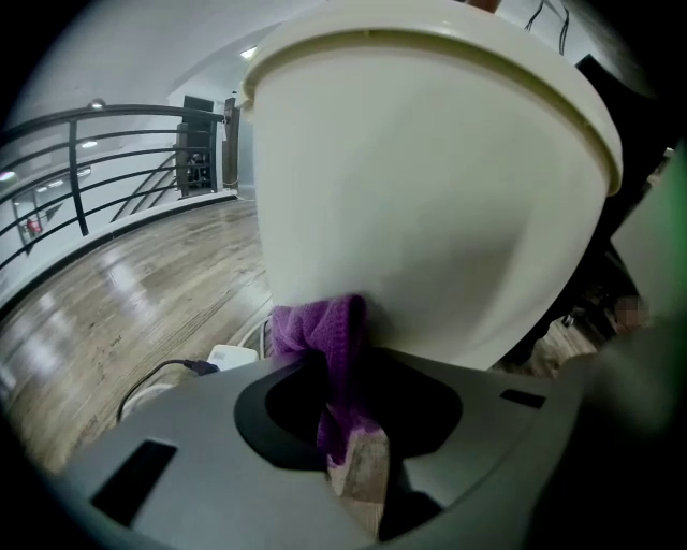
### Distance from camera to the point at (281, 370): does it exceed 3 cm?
Yes

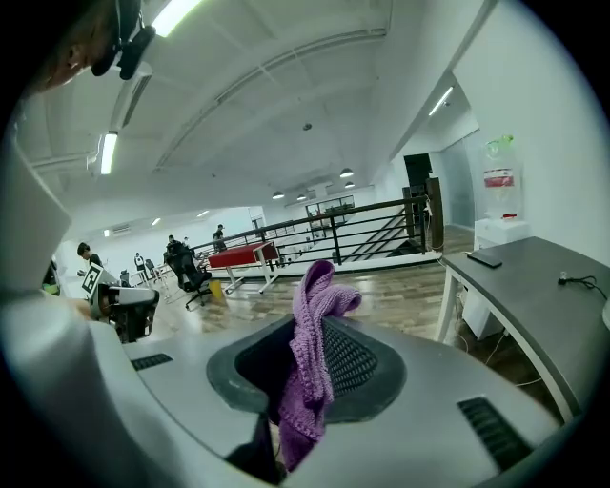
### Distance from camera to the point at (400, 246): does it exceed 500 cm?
No

